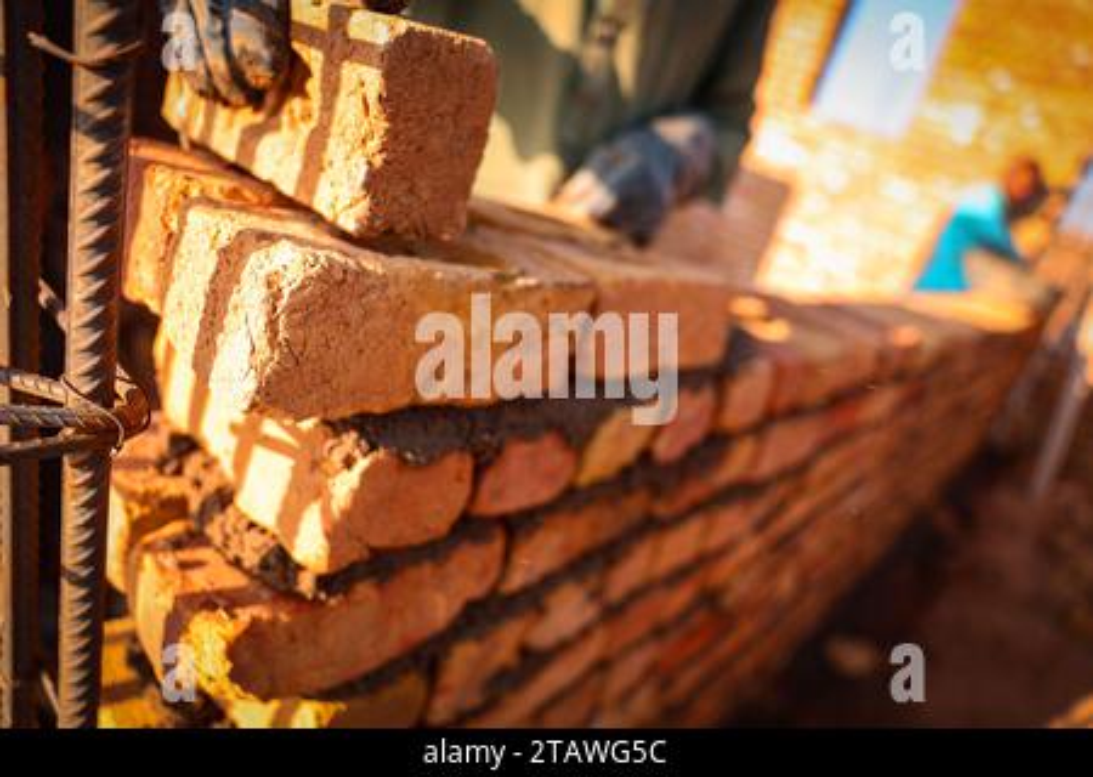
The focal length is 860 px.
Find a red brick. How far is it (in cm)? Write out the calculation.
Position in the image: (292, 627)
Endpoints: (137, 622), (496, 579)
Size in pixels = √((496 − 137)² + (622 − 579)²) = 362 px
True size ≈ 17.7 cm
Distance from the camera = focal length × true size / size in pixels = 860 × 17.7 / 362 = 42.0 cm
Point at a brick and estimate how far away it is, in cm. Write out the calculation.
Position in the image: (333, 309)
Endpoints: (163, 309), (581, 309)
Size in pixels = 581 − 163 = 418 px
True size ≈ 17.3 cm
Distance from the camera = focal length × true size / size in pixels = 860 × 17.3 / 418 = 35.6 cm
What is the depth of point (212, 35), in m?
0.360
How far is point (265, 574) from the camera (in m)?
0.416
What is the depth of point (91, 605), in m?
0.372
